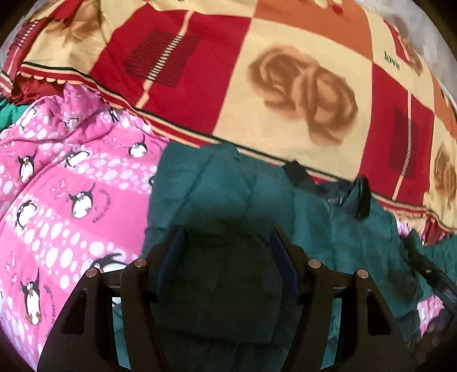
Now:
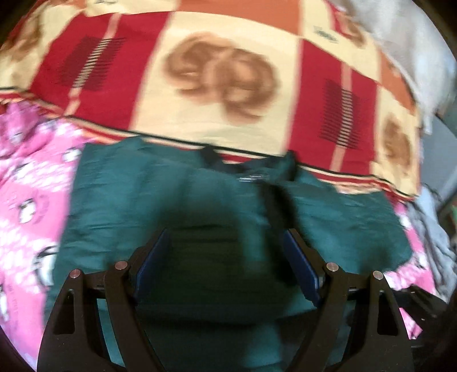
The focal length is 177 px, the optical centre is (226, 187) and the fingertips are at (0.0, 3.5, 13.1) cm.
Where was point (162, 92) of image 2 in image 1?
[247, 100]
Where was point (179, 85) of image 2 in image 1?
[266, 97]
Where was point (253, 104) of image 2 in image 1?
[335, 126]
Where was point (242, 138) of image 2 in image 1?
[324, 160]
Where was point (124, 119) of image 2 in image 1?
[205, 123]
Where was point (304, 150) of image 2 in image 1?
[372, 176]
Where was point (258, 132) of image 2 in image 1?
[339, 155]
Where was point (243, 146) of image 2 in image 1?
[324, 168]
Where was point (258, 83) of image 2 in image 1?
[339, 105]
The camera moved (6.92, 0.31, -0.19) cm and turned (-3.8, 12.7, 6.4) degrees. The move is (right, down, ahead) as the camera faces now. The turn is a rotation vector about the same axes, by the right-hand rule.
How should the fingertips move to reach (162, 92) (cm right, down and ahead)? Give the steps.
In image 1: (247, 100)
Lens distortion: too large to triangulate
Depth by eye ≈ 25.3 cm
Right of the camera ≈ -10.8 cm
Down from the camera ≈ -16.1 cm
From the fingertips = (right, down, depth) − fingertips = (-10.8, -16.1, 25.3) − (0.0, 3.5, 13.1) = (-10.8, -19.6, 12.2) cm
Between the fingers? no
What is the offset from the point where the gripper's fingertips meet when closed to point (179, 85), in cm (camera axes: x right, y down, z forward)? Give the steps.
In image 1: (266, 97)
Lens distortion: too large to triangulate
Depth by eye ≈ 25.4 cm
Right of the camera ≈ -7.8 cm
Down from the camera ≈ -17.1 cm
From the fingertips = (right, down, depth) − fingertips = (-7.8, -17.1, 25.4) − (0.0, 3.5, 13.1) = (-7.8, -20.6, 12.3) cm
Between the fingers? no
